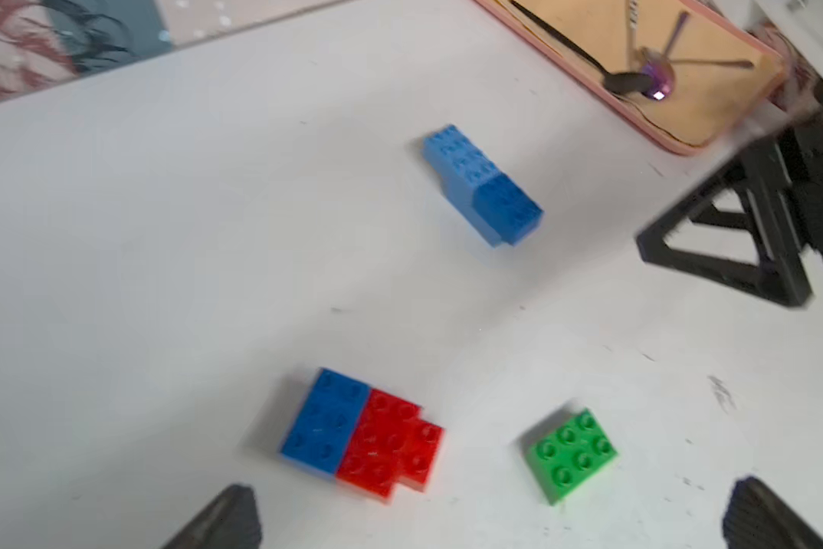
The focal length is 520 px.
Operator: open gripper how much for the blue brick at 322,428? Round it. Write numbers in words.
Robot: Three centimetres.
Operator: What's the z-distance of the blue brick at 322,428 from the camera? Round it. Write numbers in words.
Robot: Twenty-nine centimetres.
